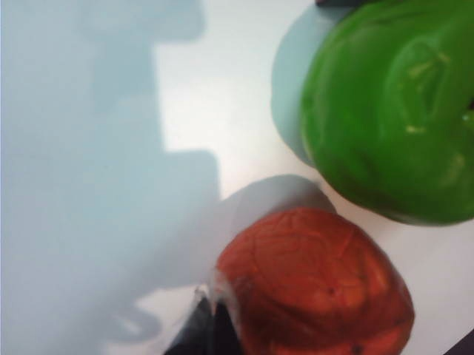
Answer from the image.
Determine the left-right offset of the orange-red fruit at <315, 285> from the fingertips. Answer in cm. Right: 3.2 centimetres
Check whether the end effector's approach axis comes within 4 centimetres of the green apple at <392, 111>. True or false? False
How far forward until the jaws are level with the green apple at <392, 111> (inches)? 0.8 inches
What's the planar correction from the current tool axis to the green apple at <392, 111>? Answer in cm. Right: 4.7 centimetres, up: 5.2 centimetres
